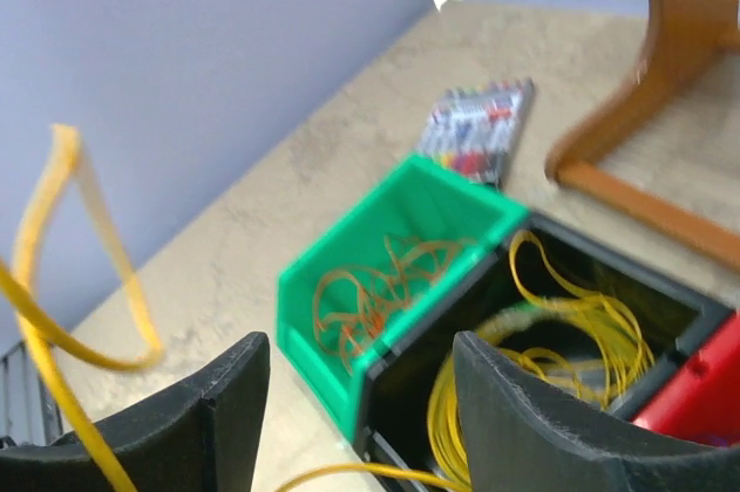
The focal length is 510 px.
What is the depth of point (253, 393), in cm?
12.5
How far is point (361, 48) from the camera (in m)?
0.73
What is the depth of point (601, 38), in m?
0.50
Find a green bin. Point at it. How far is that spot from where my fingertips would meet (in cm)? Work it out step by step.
Where the fingertips would meet: pixel (360, 341), depth ~ 15.0 cm
Green bin: pixel (409, 177), depth ~ 38.6 cm
Forward = object depth - fingertip depth = 38.6 - 15.0 = 23.6 cm
Right of the fingertips ~ 3.5 cm
Down from the fingertips ~ -10.0 cm
Distance = sqrt(forward**2 + right**2 + down**2) = sqrt(23.6**2 + 3.5**2 + (-10.0)**2) = 25.9 cm
